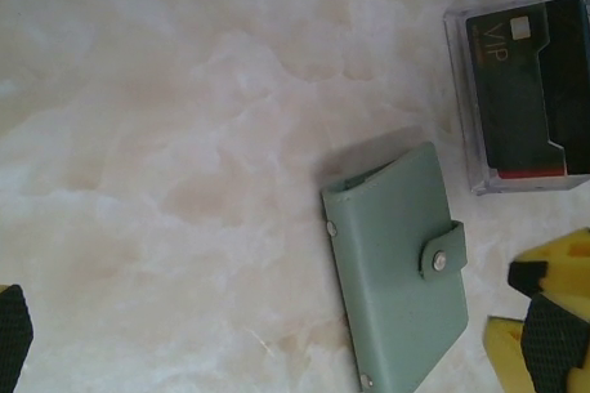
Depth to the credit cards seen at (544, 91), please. about 26.3 centimeters
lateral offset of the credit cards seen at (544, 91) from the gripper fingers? right 14.0 centimeters
